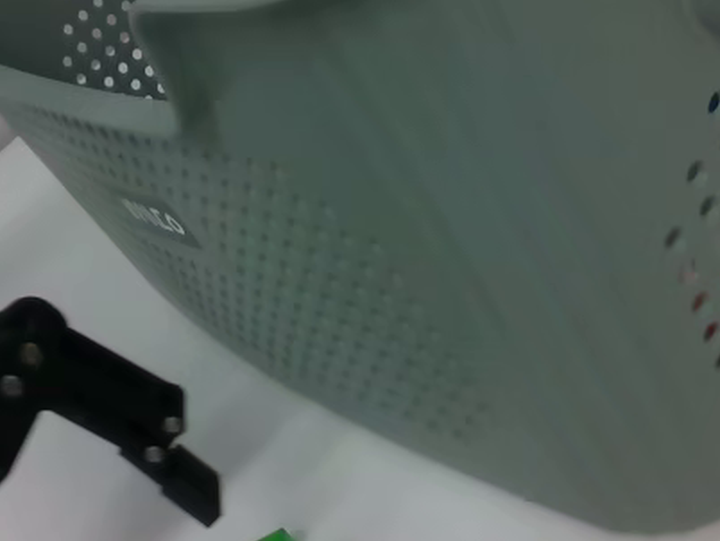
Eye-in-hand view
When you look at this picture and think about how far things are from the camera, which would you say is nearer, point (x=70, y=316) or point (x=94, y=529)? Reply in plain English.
Looks like point (x=94, y=529).

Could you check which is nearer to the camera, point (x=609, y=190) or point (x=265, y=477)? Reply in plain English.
Point (x=609, y=190) is nearer the lens.

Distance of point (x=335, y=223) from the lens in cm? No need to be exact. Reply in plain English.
Its depth is about 25 cm.

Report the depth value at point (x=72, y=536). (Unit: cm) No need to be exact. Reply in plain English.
43 cm from the camera.

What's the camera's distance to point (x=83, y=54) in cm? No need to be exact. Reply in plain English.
Around 50 cm.

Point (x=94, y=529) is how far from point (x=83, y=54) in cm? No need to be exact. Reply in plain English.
Around 22 cm.

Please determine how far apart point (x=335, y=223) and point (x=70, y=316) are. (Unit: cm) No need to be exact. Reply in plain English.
Estimated: 34 cm.

